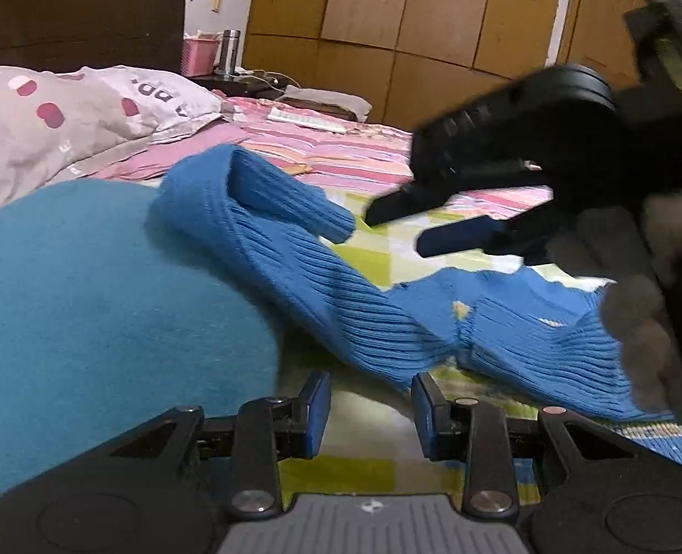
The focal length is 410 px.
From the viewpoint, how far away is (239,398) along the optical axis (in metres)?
0.148

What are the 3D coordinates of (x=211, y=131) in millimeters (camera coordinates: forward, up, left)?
(693, 270, 243)

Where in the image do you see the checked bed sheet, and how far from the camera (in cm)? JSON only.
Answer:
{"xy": [390, 257], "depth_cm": 37.6}

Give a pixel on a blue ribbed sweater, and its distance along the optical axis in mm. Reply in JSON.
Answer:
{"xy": [531, 344], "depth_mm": 255}

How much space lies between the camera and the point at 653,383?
0.107 m

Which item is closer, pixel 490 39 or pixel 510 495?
pixel 510 495

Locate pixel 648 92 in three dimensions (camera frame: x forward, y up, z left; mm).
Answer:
(100, 66, -105)

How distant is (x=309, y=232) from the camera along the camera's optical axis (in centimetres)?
27.2

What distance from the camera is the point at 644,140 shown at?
104mm

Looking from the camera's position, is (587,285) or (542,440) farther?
(587,285)

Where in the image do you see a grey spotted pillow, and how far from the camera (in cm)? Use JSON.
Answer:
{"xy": [42, 127], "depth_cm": 32.1}

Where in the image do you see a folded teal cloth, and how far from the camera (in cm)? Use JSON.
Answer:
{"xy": [69, 317], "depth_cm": 14.4}

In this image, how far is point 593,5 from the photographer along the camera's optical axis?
194.5 centimetres

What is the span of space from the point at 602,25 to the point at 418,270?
2.998 meters

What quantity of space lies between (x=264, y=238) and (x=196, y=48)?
4.381 ft

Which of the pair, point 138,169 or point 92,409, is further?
point 138,169

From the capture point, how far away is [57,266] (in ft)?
0.541

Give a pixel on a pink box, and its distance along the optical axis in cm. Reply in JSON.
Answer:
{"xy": [200, 56], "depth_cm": 123.1}

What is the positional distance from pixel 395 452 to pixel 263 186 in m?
0.161

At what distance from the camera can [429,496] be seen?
6.1 cm

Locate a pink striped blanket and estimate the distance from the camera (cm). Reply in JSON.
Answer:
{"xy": [341, 154], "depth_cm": 77.1}

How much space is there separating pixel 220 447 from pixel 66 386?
0.257 feet

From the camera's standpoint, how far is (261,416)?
9.2 cm
